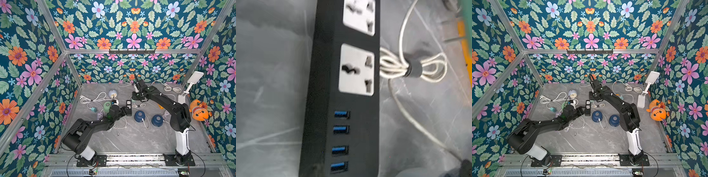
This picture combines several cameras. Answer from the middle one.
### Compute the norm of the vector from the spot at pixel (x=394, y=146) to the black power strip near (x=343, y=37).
I get 0.122 meters.

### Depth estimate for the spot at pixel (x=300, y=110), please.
I'd say 0.172 meters.

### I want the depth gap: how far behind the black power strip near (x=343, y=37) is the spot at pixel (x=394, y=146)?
About 0.065 meters further away.

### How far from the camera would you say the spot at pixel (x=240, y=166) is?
Roughly 0.149 meters from the viewpoint.

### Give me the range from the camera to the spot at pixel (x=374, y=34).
The depth is 0.184 meters.

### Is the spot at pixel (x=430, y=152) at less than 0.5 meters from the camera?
Yes.

